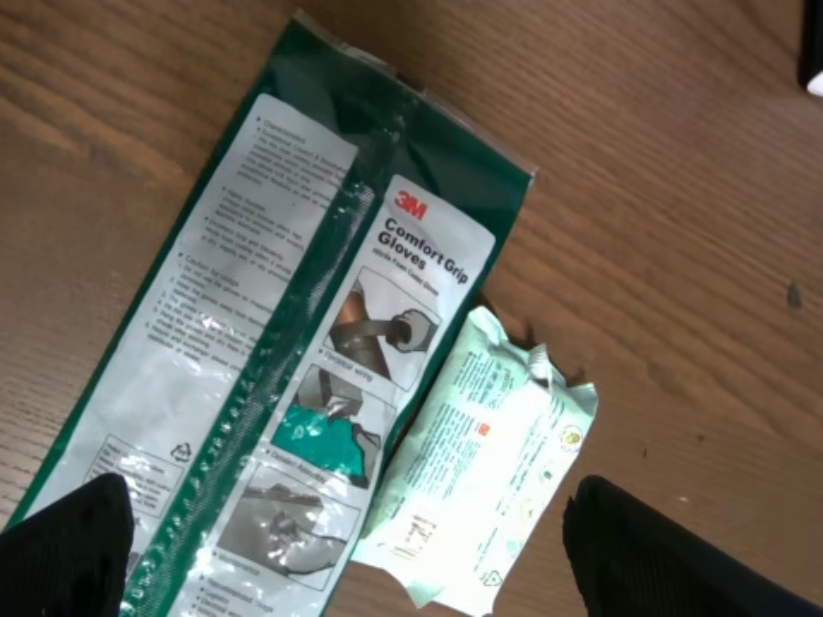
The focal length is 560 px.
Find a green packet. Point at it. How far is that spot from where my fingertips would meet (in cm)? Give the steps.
Where the fingertips would meet: at (339, 506), depth ≈ 9.5 cm
Green packet: at (278, 348), depth ≈ 23.9 cm
Forward = object depth - fingertip depth = 23.9 - 9.5 = 14.4 cm
Right of the fingertips ≈ -2.7 cm
Down from the fingertips ≈ -1.7 cm
Straight-line distance = √(forward² + right² + down²) = √(14.4² + (-2.7)² + (-1.7)²) = 14.7 cm
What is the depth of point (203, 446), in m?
0.233
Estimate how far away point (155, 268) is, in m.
0.235
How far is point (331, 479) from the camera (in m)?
0.243
